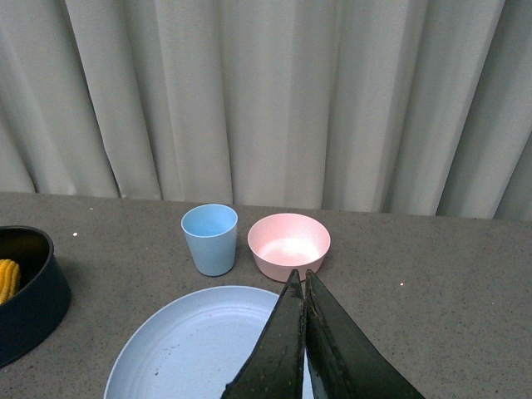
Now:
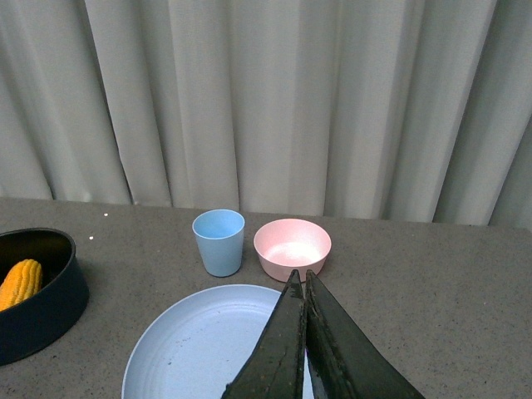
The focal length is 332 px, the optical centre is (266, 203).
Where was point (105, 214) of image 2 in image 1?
[91, 209]
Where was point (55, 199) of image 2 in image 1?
[38, 192]
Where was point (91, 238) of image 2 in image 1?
[74, 234]
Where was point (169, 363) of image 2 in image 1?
[156, 374]
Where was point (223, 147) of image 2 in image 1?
[214, 137]
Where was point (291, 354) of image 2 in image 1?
on the gripper
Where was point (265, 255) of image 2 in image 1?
[260, 253]
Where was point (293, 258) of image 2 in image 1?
[290, 255]
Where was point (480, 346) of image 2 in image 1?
[489, 350]
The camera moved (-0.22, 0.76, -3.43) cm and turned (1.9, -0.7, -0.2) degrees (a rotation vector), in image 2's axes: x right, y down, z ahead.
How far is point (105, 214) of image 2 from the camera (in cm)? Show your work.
In image 1: (91, 209)
Lens distortion: small
Without the rotation = (91, 209) rotated by (-1.9, 0.7, 0.2) degrees = (96, 219)
Disparity in x = 96 - 105 = -9 px, too small to triangulate
Depth by eye ≈ 66.3 cm
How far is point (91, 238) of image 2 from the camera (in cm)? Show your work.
In image 1: (74, 234)
Lens distortion: small
Without the rotation = (74, 234) rotated by (-1.9, 0.7, 0.2) degrees = (79, 244)
Disparity in x = 79 - 91 = -12 px
Pixels from centre = 79 - 266 = -187 px
Depth = (focal length · move right - pixels from centre · move ahead) / disparity = (332 · (-0.22) - (-187) · (-3.43)) / (-12) = (-73.04 - 641.41) / (-12) = -714.45 / (-12) = 59.5 cm
